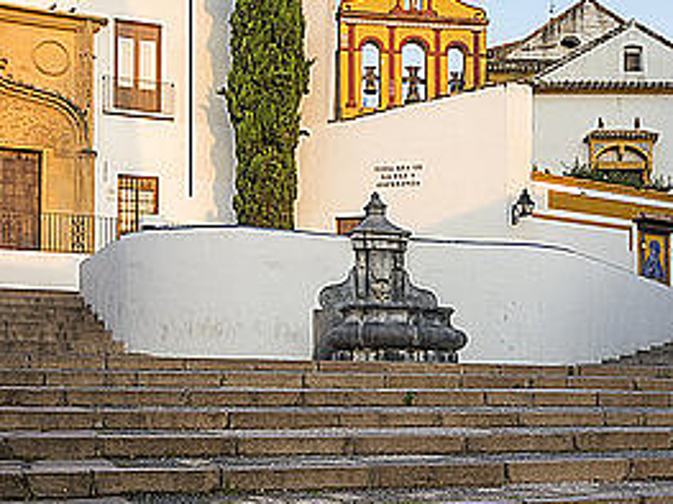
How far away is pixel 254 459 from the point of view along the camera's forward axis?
596 centimetres

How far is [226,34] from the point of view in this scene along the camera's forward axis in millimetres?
23844

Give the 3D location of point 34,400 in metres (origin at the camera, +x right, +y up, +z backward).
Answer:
(-1.79, -0.89, -7.05)

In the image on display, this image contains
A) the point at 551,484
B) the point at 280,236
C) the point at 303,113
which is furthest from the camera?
the point at 303,113

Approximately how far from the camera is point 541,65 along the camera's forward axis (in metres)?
32.5

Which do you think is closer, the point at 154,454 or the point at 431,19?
the point at 154,454

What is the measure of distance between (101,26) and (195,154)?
297cm

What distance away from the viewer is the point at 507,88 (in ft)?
64.0

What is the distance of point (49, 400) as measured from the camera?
23.3 ft

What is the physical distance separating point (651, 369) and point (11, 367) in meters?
4.98

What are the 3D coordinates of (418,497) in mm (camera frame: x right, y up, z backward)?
(375, -1125, -5172)

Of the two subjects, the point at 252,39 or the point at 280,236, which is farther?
the point at 252,39

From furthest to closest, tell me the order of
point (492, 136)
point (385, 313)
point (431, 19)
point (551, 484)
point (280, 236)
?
point (431, 19), point (492, 136), point (280, 236), point (385, 313), point (551, 484)

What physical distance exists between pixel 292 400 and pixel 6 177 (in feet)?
51.7

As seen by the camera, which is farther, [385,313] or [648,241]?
[648,241]

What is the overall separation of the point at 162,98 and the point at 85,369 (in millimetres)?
15471

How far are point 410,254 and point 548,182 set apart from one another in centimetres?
690

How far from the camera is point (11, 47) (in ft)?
71.4

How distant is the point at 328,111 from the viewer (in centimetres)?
2333

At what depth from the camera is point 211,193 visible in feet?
75.9

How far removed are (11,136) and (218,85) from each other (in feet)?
13.8

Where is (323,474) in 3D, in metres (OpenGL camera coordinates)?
(-0.06, -1.06, -5.42)

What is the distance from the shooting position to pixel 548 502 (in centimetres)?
500
